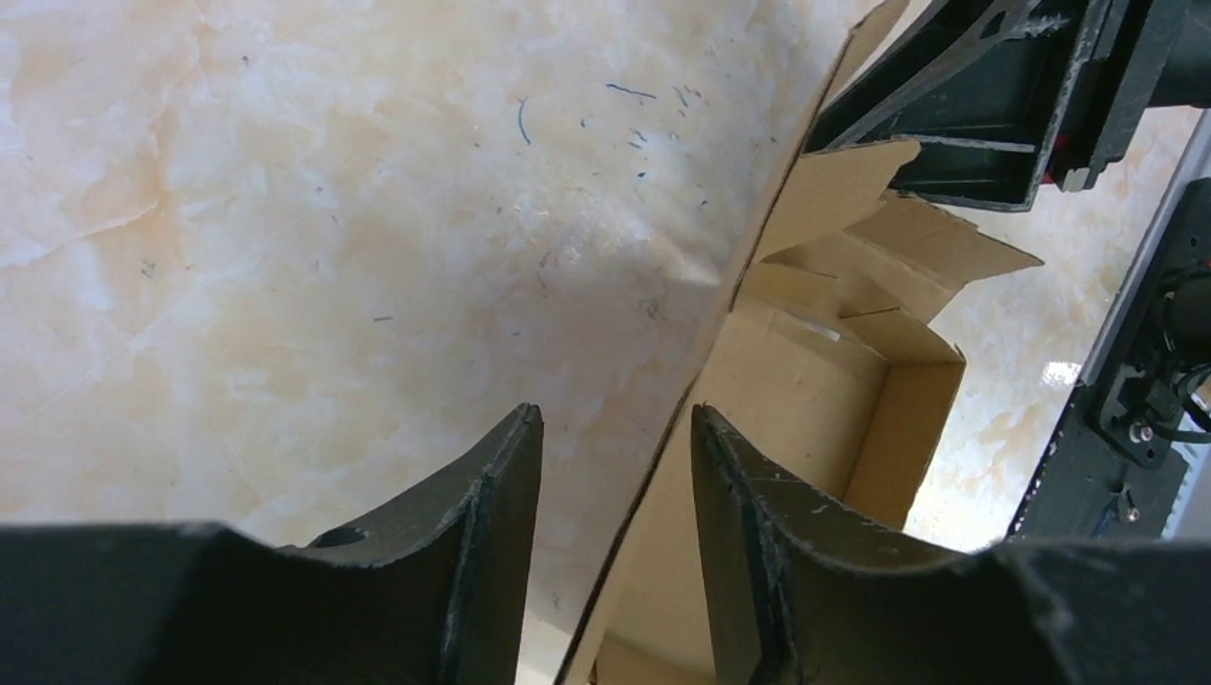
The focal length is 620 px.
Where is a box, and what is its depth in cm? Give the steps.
Position in the image: (830, 374)
Endpoints: (689, 386), (912, 502)
Apparent size = √((912 − 689)² + (502 − 386)²) = 251 px
Physical size ≈ 11.7 cm
Depth = focal length × physical size / apparent size = 620 × 11.7 / 251 = 28.9 cm
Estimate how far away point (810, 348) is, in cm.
31.6
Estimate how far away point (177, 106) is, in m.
0.23
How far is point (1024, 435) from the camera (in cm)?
37.2
